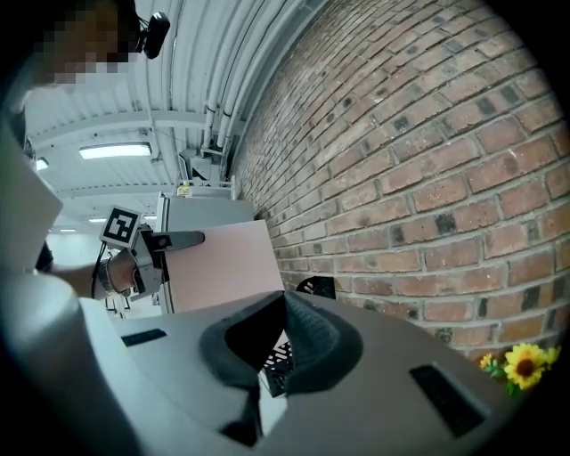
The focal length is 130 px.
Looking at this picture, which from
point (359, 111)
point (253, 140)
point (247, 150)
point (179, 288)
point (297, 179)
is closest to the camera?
point (179, 288)

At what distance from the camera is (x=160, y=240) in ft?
0.62

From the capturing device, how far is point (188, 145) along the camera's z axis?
1.63 m

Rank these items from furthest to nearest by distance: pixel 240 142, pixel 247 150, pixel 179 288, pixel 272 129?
pixel 240 142 → pixel 247 150 → pixel 272 129 → pixel 179 288

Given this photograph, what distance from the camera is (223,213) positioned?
73.3 cm

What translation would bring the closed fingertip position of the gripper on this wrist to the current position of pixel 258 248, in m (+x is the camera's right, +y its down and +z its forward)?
(-0.053, -0.001, 0.204)

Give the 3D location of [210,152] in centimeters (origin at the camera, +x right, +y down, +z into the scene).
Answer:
(-95.9, -96.7, 150.2)

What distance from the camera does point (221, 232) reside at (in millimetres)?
275

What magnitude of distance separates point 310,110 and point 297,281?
734 millimetres

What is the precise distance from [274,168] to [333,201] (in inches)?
18.02

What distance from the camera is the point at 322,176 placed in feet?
1.41

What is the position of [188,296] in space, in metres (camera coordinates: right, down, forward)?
(-0.185, 0.135, 0.211)

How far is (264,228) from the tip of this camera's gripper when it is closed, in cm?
23.5

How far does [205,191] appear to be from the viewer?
48.30 inches

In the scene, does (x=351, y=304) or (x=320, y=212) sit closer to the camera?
(x=351, y=304)

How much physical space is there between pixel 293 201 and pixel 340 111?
0.38 m

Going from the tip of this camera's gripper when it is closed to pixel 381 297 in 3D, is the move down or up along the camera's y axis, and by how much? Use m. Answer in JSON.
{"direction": "down", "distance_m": 0.122}

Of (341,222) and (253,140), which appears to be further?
(253,140)

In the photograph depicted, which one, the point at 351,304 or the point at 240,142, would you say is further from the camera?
the point at 240,142

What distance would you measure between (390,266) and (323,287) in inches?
7.48

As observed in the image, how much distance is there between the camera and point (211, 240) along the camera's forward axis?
10.23 inches

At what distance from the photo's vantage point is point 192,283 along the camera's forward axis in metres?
0.22

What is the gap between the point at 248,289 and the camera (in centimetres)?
27.2

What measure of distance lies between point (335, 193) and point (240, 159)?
1.40 m

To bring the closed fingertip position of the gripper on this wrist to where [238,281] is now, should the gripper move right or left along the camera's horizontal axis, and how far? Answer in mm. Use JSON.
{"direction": "left", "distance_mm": 91}

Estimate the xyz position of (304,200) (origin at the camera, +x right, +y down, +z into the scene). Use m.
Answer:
(0.079, -0.101, 0.517)
